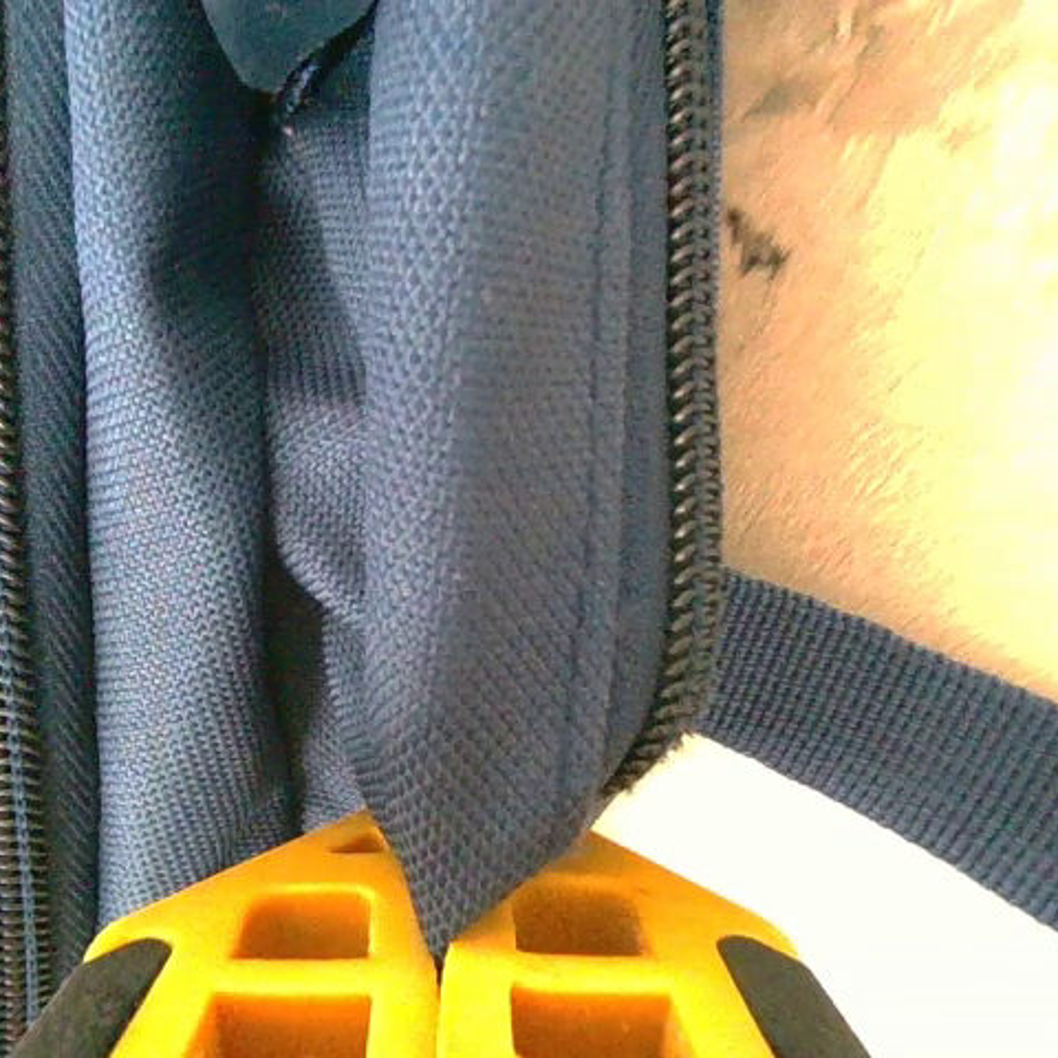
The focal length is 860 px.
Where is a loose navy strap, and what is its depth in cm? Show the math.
Pixel: (942, 763)
Edges: (908, 838), (998, 681)
Size in the image = sqrt((998 - 908)^2 + (838 - 681)^2) = 181 px
Real size ≈ 2.0 cm
Distance from the camera = focal length * real size / size in the image = 860 * 2.0 / 181 = 9.5 cm
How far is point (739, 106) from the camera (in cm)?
10.1
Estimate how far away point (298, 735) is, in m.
0.11
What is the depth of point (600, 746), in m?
0.07
